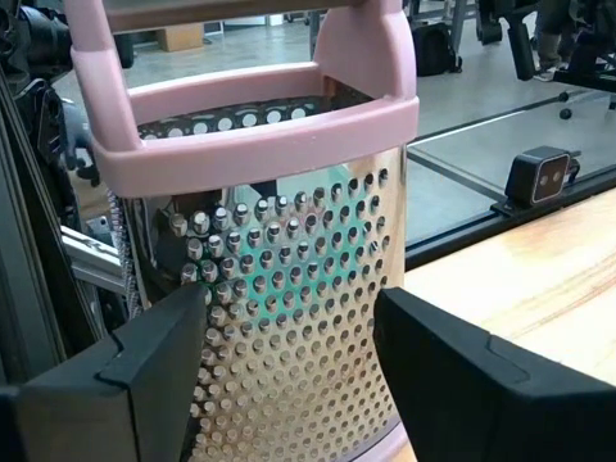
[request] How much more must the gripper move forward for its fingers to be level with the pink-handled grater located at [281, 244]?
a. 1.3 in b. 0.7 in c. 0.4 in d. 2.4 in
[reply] a
